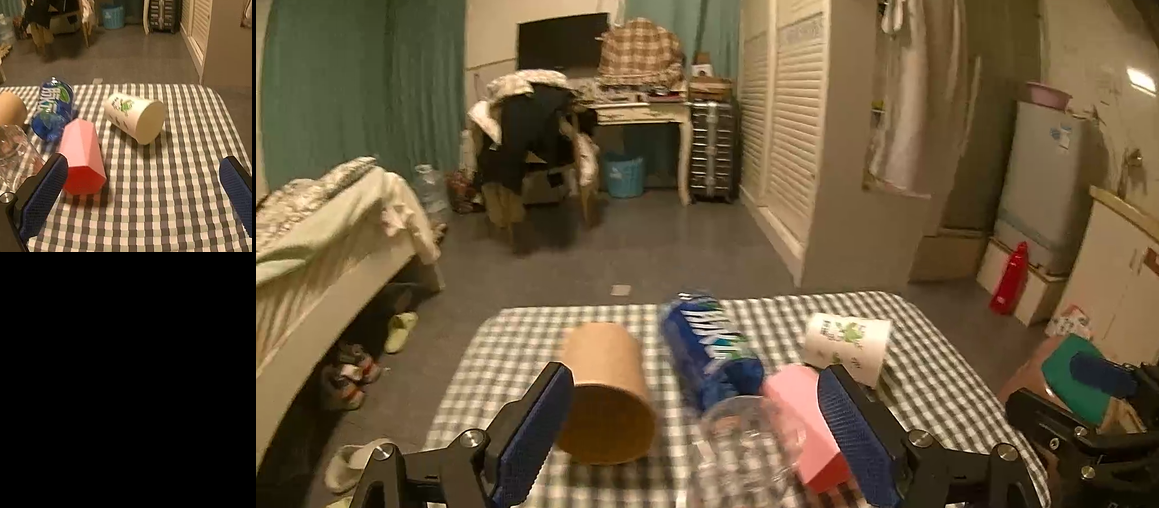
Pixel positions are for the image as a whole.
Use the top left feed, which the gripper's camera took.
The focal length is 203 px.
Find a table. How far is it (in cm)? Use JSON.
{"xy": [161, 207], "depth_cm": 23.0}
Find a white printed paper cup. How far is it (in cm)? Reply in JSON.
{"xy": [134, 118], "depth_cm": 28.5}
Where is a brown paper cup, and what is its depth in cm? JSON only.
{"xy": [5, 110], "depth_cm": 27.5}
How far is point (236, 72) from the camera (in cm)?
132.2
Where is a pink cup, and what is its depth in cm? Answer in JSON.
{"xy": [82, 159], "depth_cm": 21.9}
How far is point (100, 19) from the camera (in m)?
2.527
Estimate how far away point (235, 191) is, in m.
0.086
